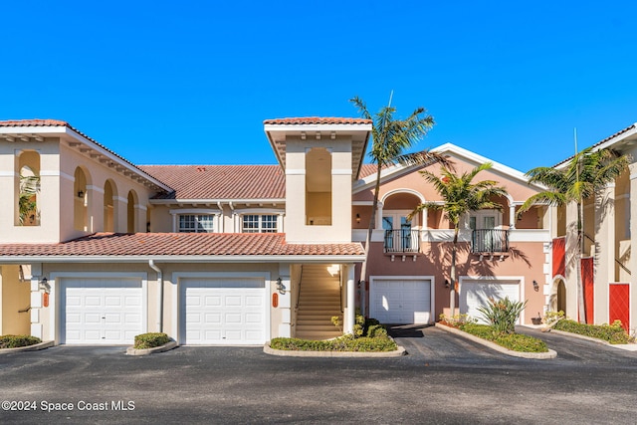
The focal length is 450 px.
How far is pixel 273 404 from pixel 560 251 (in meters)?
16.2

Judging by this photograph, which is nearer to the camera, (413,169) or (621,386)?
(621,386)

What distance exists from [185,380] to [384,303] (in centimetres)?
1209

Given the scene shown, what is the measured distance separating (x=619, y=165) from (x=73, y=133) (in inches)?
748

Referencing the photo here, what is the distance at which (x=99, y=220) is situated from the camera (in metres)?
18.2

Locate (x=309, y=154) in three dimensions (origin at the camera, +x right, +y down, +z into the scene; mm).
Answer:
(-394, -2404, 18719)

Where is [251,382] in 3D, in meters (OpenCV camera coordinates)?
(-1.50, 3.81, 10.05)

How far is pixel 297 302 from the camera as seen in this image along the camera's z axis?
18141 millimetres

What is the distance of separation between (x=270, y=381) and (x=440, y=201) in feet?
44.0

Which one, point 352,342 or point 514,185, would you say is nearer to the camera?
point 352,342

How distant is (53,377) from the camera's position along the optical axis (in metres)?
10.6

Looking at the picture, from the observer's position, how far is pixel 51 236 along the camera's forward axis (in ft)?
51.0

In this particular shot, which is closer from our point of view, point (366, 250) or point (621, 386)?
point (621, 386)

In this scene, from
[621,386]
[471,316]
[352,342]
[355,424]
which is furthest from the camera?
[471,316]

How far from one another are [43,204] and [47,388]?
809 centimetres

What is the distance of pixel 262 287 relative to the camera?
14891 millimetres

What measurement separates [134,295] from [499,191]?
1556cm

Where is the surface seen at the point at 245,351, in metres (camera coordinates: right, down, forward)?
(-2.20, 4.20, 13.54)

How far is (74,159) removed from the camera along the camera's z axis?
16.4m

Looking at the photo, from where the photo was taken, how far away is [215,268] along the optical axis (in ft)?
48.6

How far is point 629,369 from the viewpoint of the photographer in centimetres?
1150

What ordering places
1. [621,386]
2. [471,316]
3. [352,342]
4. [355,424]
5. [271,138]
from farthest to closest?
[471,316] > [271,138] > [352,342] > [621,386] > [355,424]

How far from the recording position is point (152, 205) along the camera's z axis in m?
23.3
